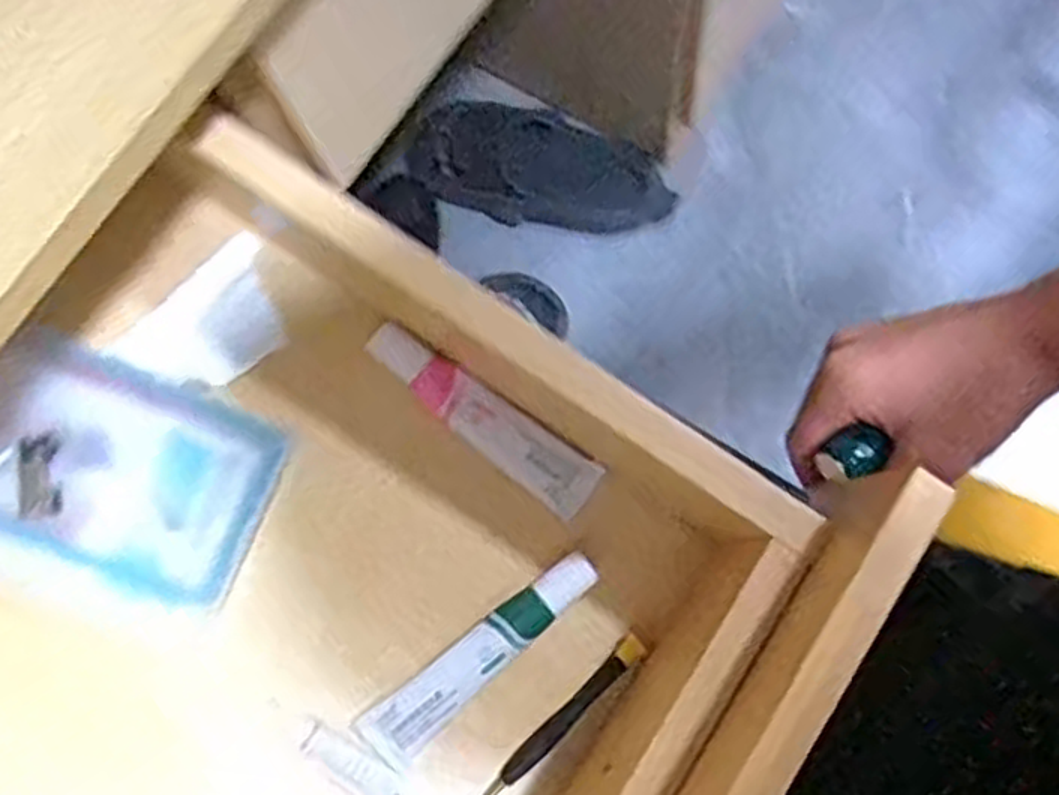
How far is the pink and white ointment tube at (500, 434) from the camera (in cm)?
43.9
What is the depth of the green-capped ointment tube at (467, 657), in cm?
42.3
